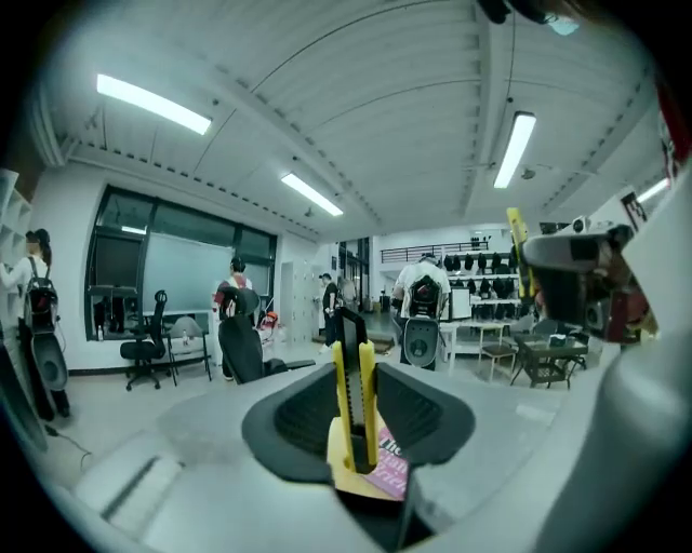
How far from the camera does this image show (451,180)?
203.0 cm

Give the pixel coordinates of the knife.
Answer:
(354, 394)

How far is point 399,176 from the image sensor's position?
2111 millimetres

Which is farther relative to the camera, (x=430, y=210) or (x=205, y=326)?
(x=430, y=210)

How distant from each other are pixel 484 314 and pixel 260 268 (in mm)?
4509

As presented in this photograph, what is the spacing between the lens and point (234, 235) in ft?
9.441

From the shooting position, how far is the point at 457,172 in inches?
71.49

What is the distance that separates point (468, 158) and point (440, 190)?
79.5 centimetres

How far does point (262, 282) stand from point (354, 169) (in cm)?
295.3

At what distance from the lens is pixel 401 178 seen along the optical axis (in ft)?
7.068

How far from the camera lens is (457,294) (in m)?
1.926

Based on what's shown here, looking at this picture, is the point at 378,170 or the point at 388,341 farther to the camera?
the point at 388,341

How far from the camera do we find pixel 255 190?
7.745ft

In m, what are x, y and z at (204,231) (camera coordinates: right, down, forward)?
(-2.660, -0.904, 2.351)

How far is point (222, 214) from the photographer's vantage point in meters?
2.490

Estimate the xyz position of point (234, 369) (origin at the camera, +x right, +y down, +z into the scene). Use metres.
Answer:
(-0.439, 0.341, 0.497)

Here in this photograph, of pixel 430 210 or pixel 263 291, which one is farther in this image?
pixel 263 291

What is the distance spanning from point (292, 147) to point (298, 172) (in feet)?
2.175
